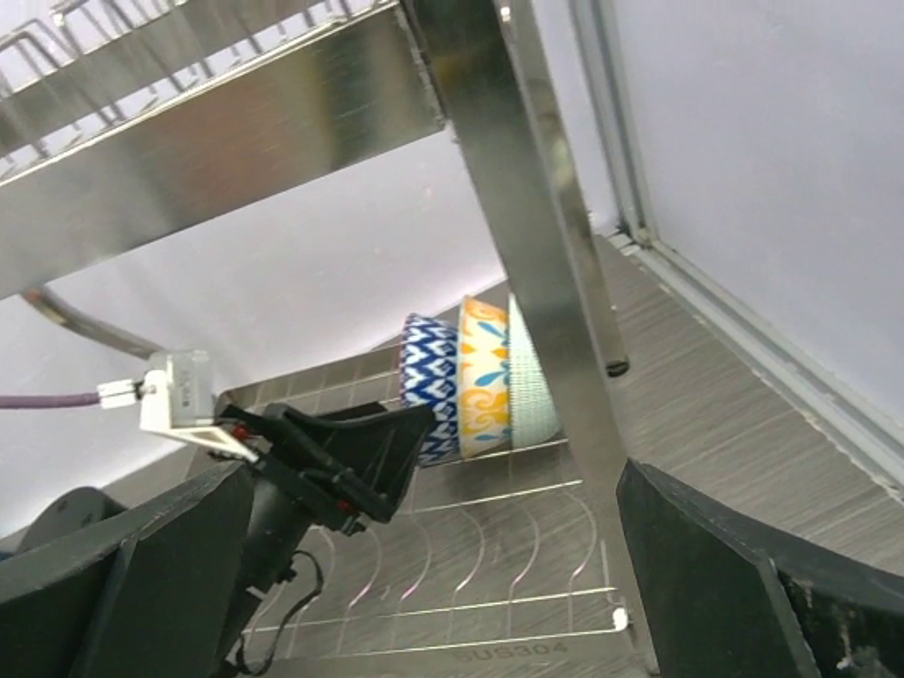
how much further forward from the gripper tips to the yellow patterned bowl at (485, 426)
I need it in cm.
18.3 cm.
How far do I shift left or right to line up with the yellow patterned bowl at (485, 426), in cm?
Right: 3.1 cm.
